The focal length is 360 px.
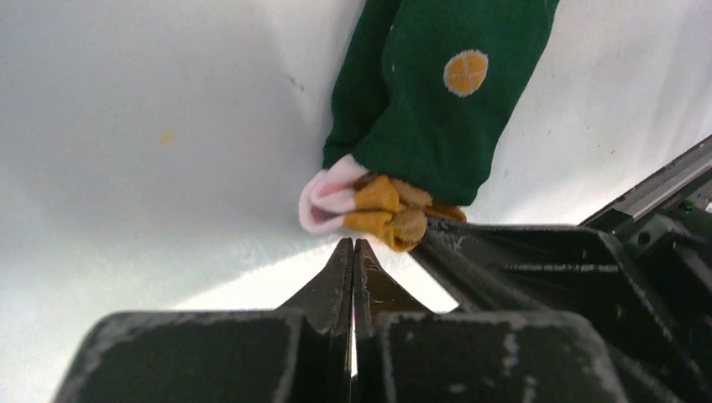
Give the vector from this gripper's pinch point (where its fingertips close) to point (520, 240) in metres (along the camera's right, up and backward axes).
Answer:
(0.073, 0.001, -0.008)

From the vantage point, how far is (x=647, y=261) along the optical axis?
14.4 centimetres

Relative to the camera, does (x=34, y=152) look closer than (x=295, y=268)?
Yes

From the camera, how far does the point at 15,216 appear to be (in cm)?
9.3

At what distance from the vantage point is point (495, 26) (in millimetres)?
128

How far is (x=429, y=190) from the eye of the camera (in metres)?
0.143

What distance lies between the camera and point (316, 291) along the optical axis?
89 mm

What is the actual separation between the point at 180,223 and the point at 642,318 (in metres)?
0.159

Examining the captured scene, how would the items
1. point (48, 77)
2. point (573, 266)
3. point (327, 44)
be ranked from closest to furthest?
point (48, 77)
point (327, 44)
point (573, 266)

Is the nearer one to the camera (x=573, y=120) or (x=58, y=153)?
(x=58, y=153)

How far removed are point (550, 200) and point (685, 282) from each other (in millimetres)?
113

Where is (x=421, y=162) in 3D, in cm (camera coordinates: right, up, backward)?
(2.4, 1.5, -13.5)

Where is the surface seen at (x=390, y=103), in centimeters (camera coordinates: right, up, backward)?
(1.1, 3.4, -12.4)

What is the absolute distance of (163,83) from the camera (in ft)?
0.319

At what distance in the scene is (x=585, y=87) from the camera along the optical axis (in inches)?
8.03

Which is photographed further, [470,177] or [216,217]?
[470,177]

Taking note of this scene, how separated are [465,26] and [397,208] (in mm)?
67

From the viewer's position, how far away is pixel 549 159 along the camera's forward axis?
21.7 centimetres

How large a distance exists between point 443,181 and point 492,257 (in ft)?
0.121

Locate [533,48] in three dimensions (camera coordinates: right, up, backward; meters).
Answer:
(0.070, 0.062, -0.143)

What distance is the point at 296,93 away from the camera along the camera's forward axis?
11.8 cm

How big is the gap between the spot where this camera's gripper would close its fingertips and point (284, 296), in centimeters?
3.8

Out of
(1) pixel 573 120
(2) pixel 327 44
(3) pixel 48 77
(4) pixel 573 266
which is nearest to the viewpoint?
(3) pixel 48 77

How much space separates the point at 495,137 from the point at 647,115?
7.57 inches

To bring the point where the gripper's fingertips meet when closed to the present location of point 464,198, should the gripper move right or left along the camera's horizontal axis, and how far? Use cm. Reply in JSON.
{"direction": "right", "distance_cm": 4.8}

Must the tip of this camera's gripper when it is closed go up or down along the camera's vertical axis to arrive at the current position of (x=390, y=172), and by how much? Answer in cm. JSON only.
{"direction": "up", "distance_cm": 2.9}

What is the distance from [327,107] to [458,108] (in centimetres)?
4.9
